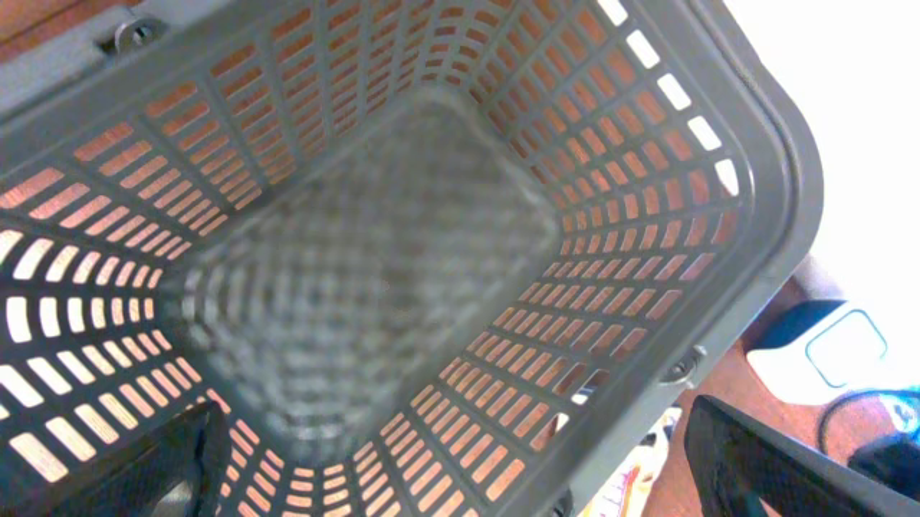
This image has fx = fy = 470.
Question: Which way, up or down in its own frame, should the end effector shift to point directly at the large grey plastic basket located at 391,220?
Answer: down

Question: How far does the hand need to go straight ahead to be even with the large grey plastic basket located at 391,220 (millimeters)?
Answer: ~359 mm

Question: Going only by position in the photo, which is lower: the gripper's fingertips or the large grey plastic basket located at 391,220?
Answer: the gripper's fingertips

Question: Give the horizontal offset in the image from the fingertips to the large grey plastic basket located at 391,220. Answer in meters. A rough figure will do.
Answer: 0.07 m to the left

